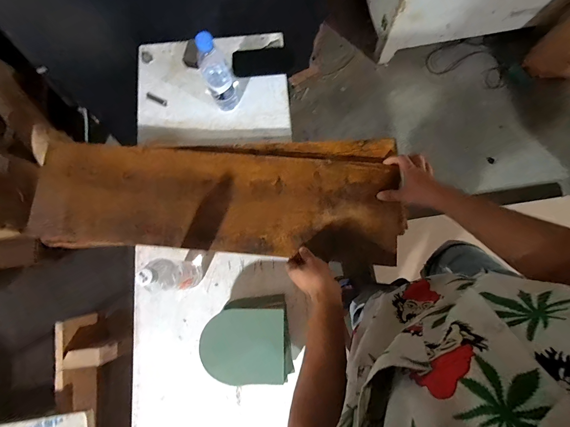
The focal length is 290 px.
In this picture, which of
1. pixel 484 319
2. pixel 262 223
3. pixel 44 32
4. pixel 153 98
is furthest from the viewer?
pixel 44 32

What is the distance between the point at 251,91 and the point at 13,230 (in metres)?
1.187

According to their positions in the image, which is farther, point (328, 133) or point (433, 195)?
point (328, 133)

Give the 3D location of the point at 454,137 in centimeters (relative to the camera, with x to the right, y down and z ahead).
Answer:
(99.4, -44.6, 169.6)

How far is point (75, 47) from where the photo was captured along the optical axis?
1307 millimetres

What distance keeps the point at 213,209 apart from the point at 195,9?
4.683 feet

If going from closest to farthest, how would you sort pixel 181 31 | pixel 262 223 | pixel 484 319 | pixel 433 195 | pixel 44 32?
1. pixel 484 319
2. pixel 433 195
3. pixel 262 223
4. pixel 44 32
5. pixel 181 31

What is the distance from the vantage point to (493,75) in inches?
62.60

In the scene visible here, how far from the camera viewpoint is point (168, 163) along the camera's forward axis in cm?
67.4

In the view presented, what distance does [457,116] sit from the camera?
1661 mm

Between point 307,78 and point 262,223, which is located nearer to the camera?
point 262,223

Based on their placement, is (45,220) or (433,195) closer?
(433,195)

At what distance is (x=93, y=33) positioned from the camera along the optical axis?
1323mm

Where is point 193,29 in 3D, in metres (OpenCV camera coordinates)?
(-0.495, -0.996, 1.560)

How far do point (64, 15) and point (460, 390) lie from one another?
5.897 ft

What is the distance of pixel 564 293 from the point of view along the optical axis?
27.1 cm

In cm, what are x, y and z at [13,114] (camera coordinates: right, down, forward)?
(-128.8, -47.1, 136.9)

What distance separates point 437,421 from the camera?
20.3cm

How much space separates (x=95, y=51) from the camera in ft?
4.448

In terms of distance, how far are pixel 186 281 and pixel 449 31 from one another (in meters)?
1.750

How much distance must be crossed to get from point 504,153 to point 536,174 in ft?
0.702

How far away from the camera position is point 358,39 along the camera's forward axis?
5.548 feet

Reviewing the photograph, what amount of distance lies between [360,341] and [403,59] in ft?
5.430
